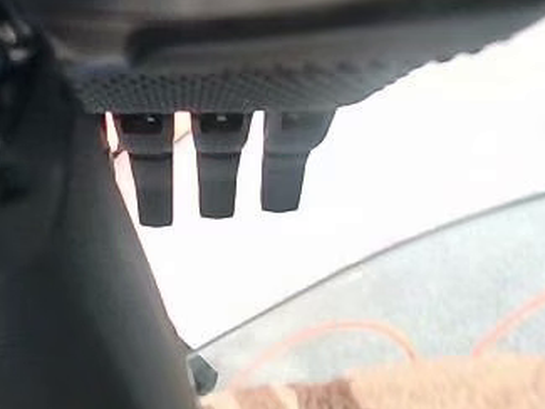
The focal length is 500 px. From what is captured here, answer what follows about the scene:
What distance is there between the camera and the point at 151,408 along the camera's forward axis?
0.073 metres

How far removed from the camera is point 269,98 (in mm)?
76

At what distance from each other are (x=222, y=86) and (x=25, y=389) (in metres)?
0.048

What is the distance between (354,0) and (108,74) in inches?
1.17

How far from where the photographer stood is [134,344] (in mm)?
69

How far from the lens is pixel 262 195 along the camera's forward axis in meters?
0.146

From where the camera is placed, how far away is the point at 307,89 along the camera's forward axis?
0.073 meters

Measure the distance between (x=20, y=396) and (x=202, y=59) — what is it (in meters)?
0.049

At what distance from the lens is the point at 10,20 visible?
5.2 cm

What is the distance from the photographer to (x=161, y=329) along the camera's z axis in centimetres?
7.6

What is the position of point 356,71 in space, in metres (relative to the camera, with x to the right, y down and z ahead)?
(0.010, -0.016, 0.068)

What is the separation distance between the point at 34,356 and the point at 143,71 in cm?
3.9

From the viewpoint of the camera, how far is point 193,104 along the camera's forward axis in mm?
76

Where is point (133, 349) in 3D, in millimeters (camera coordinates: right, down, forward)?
(-20, 21, 69)

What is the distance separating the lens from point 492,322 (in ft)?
0.868

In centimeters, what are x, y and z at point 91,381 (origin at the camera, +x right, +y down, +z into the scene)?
(-2.5, 2.4, 6.5)

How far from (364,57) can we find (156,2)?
0.083ft

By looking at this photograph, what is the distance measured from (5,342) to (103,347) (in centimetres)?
1.3
